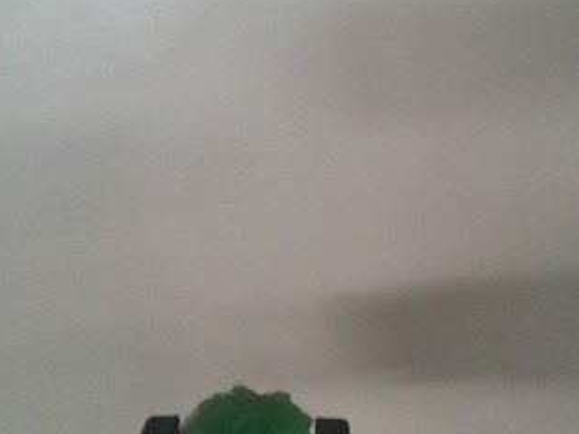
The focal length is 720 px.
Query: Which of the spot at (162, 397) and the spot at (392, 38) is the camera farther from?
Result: spot at (162, 397)
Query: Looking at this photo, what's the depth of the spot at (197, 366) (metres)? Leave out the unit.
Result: 0.237
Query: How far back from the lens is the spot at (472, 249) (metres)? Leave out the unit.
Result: 0.206
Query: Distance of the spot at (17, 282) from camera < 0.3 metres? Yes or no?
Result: yes
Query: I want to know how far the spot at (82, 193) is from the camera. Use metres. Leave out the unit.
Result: 0.225
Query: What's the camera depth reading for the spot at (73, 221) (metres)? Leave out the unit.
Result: 0.228
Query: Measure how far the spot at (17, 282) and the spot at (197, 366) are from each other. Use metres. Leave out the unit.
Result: 0.066
